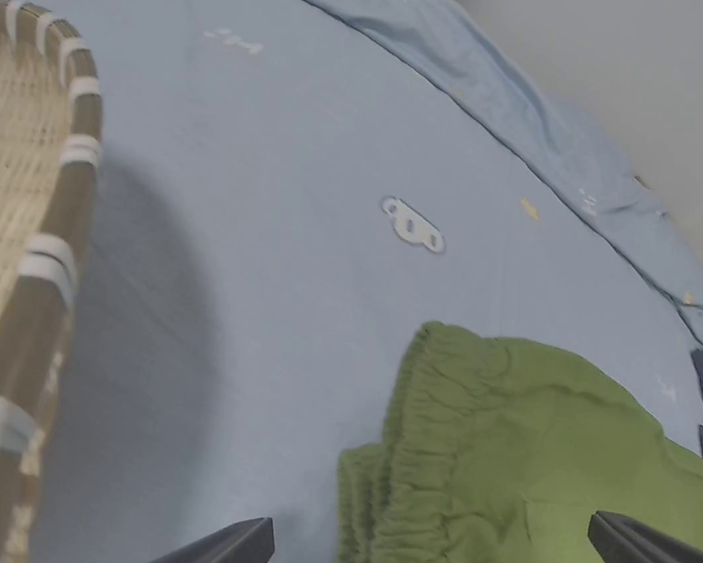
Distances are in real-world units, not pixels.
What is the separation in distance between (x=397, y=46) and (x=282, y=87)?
23.4 cm

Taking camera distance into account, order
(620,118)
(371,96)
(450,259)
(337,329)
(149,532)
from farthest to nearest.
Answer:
(620,118), (371,96), (450,259), (337,329), (149,532)

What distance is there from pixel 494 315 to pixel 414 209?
0.094m

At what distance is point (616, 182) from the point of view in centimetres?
47.5

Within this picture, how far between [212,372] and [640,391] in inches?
15.99

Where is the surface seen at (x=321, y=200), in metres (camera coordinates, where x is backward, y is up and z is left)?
(-0.208, 0.048, 0.018)

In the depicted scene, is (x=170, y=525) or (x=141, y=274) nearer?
(x=170, y=525)

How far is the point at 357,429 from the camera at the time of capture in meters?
0.141

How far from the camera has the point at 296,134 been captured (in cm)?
23.3

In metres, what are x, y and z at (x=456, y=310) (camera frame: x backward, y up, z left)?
(-0.208, -0.017, -0.065)

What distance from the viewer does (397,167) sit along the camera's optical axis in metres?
0.265

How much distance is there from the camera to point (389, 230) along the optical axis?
0.219 metres

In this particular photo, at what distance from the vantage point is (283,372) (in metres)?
0.142

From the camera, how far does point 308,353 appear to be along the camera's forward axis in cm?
15.2

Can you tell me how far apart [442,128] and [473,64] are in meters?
0.184

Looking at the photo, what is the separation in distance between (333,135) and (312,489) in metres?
0.227

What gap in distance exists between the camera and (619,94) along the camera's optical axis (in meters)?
1.039

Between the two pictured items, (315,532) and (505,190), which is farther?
(505,190)

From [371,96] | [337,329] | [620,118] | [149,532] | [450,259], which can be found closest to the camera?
[149,532]

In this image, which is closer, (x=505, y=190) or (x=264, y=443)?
(x=264, y=443)

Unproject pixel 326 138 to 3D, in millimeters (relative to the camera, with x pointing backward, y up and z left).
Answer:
(-244, 100, 20)

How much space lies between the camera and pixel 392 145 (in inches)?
11.00

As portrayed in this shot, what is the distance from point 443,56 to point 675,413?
575 mm
